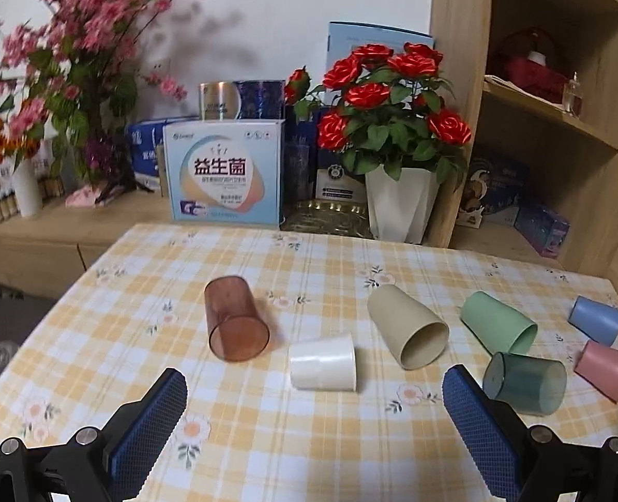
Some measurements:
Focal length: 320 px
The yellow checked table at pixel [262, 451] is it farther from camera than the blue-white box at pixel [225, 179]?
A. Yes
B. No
B
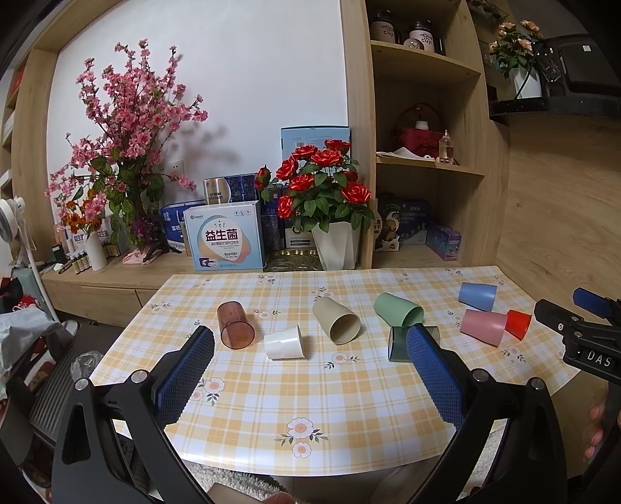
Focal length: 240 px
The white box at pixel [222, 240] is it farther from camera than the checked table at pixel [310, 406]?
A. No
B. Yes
B
